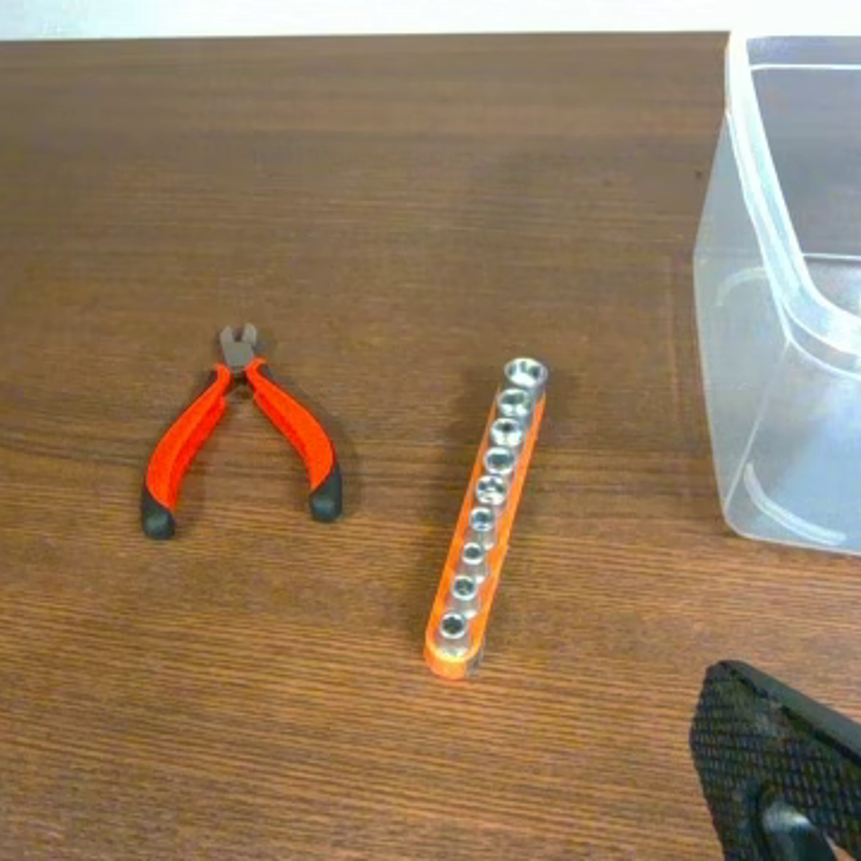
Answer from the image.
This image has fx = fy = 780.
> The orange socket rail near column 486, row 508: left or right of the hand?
right
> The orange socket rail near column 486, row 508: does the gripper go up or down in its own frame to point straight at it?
down
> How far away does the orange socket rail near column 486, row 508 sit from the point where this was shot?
10.1 in
